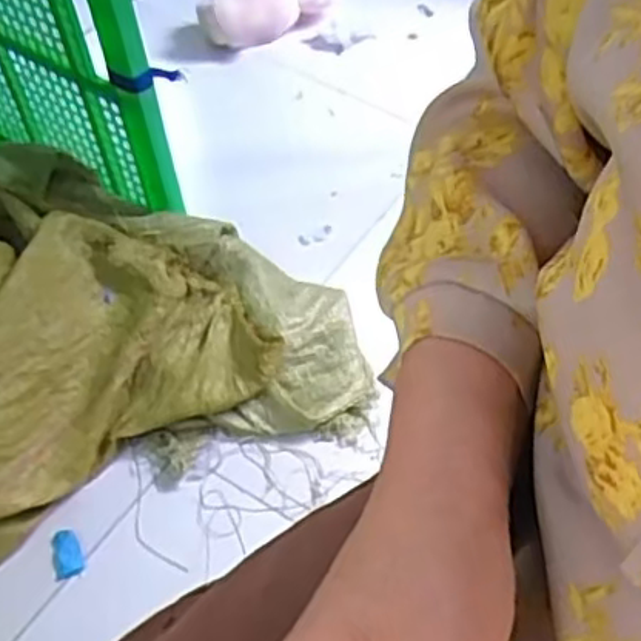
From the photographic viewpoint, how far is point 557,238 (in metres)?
0.330

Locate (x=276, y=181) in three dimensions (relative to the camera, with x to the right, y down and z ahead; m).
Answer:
(-0.058, -0.191, 1.206)

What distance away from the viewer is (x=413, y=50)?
1.432 metres

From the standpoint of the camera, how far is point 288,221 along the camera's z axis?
1186mm

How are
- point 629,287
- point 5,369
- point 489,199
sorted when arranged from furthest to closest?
1. point 5,369
2. point 489,199
3. point 629,287

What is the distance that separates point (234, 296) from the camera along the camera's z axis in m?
1.028

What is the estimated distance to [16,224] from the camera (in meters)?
1.061

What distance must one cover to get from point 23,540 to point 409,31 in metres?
1.001

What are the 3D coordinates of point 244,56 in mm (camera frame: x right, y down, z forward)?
(-117, -416, 1397)

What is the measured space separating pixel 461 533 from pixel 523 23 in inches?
7.39

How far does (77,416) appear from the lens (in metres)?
0.957

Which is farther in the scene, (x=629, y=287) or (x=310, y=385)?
(x=310, y=385)

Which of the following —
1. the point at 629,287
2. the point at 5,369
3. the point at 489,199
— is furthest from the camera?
the point at 5,369

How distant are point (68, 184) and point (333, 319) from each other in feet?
1.230

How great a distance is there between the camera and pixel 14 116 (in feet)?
3.797

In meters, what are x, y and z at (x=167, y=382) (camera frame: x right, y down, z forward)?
(-0.166, 0.070, 0.960)

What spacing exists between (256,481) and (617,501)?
760 millimetres

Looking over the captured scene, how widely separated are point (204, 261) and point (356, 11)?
623 millimetres

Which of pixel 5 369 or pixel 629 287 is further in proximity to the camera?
pixel 5 369

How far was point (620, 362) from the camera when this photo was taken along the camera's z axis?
0.728ft

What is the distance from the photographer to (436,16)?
149.1 cm

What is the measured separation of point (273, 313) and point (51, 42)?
1.229ft

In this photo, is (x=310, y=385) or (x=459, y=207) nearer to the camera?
(x=459, y=207)
